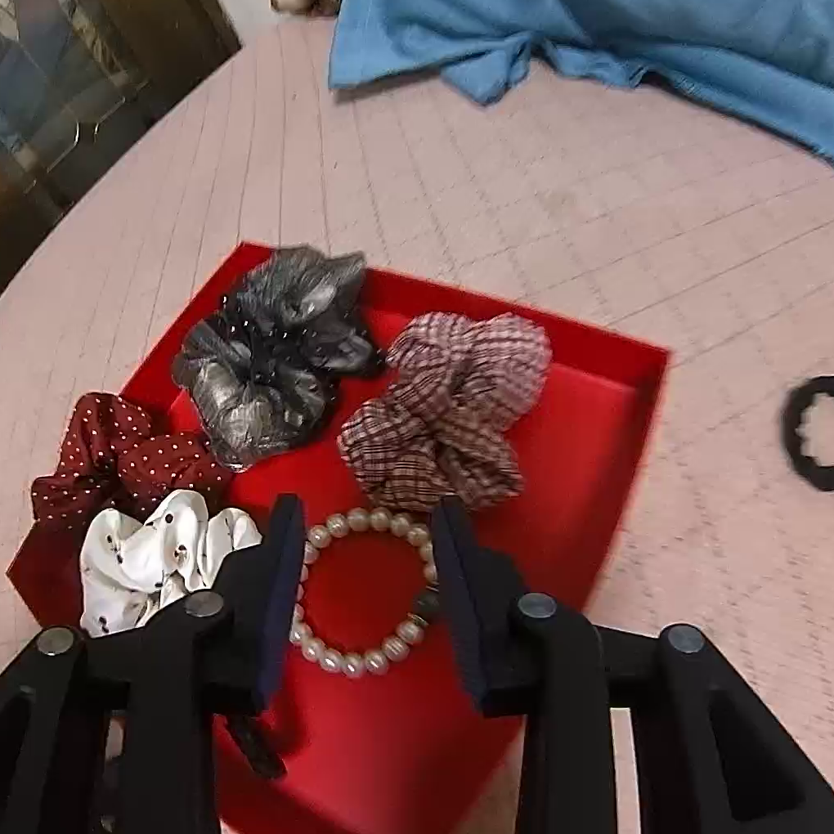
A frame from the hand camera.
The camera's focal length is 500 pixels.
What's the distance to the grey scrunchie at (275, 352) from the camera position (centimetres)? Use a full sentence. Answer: Seen from the camera, the grey scrunchie at (275, 352) lies at a depth of 21.9 cm.
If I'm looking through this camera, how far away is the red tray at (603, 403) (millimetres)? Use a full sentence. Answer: Looking through the camera, the red tray at (603, 403) is about 198 mm away.
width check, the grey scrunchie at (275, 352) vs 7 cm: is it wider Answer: Yes.
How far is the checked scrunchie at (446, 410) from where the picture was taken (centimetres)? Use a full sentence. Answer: The depth of the checked scrunchie at (446, 410) is 19.0 cm.
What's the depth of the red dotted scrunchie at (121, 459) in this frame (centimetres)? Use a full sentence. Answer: Seen from the camera, the red dotted scrunchie at (121, 459) lies at a depth of 21.1 cm.
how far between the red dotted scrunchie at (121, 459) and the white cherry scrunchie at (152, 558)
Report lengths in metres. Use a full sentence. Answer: distance from the red dotted scrunchie at (121, 459) to the white cherry scrunchie at (152, 558) is roughly 0.062 m
